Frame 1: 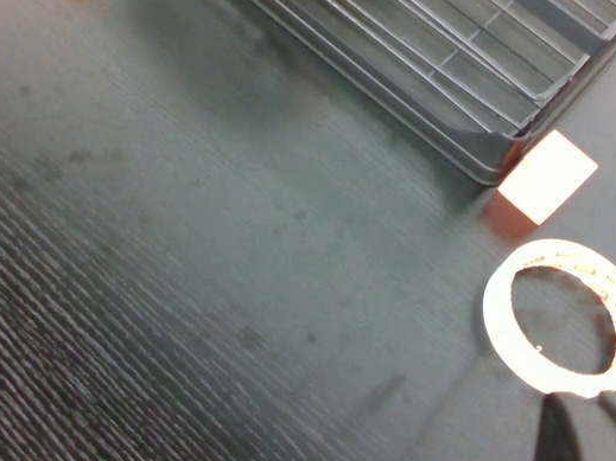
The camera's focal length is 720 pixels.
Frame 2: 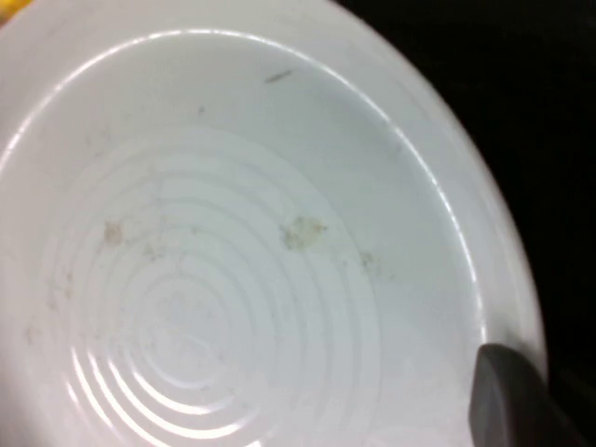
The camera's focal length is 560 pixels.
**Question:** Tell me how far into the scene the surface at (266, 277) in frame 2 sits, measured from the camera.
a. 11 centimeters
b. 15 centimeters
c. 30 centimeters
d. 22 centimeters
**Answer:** b

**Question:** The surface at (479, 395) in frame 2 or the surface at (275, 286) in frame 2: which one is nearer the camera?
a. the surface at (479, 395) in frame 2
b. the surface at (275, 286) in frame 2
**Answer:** a

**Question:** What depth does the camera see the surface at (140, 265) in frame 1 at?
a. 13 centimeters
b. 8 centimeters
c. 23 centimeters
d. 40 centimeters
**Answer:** d

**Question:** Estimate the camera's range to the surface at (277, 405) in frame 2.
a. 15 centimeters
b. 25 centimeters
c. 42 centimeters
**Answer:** a

